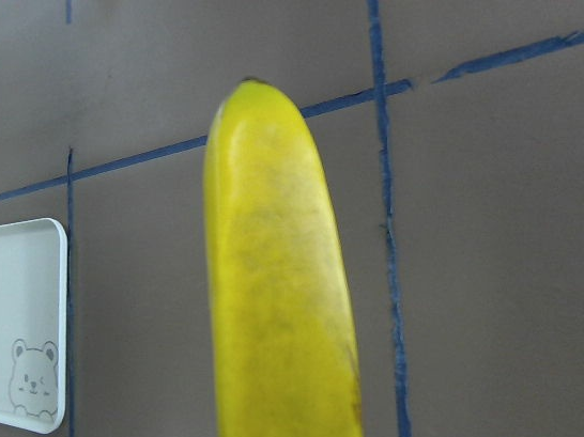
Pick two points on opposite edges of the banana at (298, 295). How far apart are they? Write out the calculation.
Real span ≈ 3.2 cm
Opposite edges: (210, 301), (347, 293)
Span in pixels = √((347 - 210)² + (301 - 293)²) = 137 px
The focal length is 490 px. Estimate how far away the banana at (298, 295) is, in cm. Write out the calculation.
Distance from the camera = focal length × real span / span in pixels = 490 × 3.2 / 137 = 11.4 cm
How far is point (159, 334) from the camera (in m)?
0.522
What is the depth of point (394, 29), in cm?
39.8
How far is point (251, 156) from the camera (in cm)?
11.7
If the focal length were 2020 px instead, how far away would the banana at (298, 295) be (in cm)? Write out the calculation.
Distance from the camera = focal length × real span / span in pixels = 2020 × 3.2 / 137 = 47.2 cm
